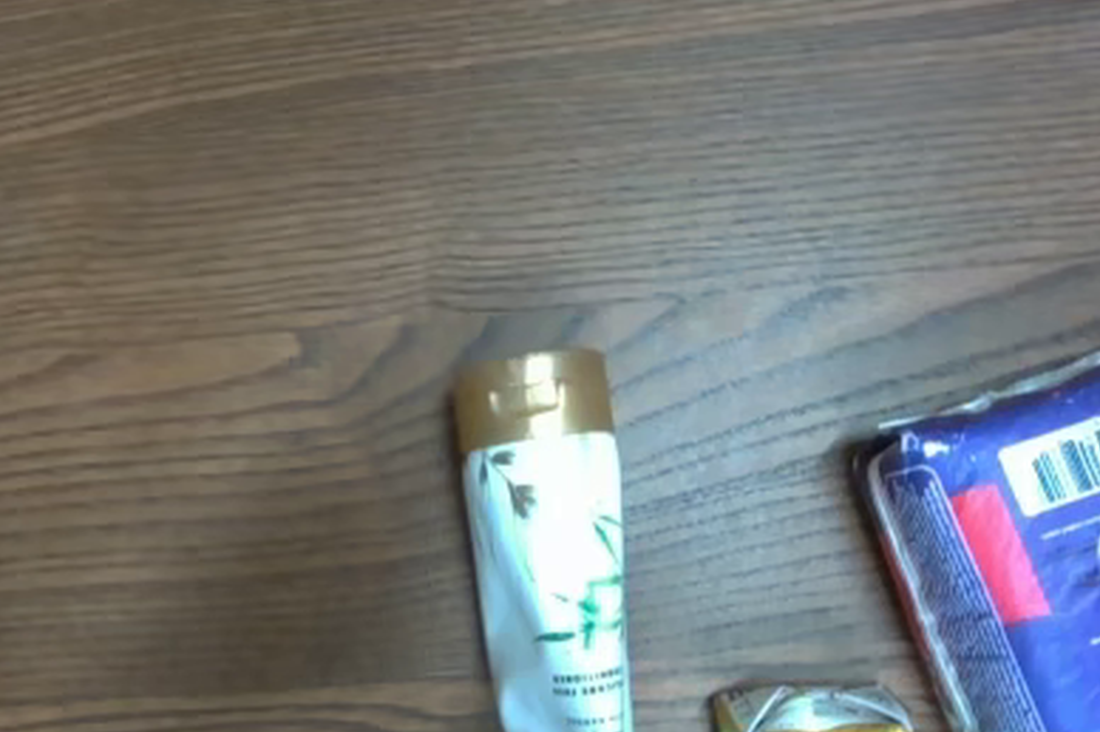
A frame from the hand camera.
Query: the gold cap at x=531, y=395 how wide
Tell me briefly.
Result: Around 0.024 metres across.
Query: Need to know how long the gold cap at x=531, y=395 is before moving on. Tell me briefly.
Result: About 0.047 metres.
